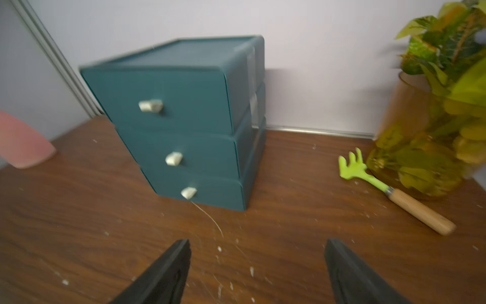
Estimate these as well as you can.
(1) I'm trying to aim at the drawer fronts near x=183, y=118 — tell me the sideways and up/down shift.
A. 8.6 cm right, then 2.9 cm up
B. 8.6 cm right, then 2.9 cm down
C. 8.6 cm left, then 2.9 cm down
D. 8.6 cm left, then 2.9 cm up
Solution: D
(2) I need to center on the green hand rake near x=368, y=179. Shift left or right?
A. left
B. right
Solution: B
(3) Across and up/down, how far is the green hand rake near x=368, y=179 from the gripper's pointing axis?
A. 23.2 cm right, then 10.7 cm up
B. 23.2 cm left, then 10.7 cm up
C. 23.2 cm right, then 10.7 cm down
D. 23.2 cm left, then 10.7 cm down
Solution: C
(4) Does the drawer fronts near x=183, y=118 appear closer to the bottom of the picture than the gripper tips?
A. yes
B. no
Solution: B
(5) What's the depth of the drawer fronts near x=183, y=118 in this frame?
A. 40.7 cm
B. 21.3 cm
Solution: B
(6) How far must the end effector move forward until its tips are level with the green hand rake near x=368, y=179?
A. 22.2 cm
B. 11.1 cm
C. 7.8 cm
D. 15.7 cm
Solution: A
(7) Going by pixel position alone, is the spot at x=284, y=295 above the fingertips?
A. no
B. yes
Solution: A
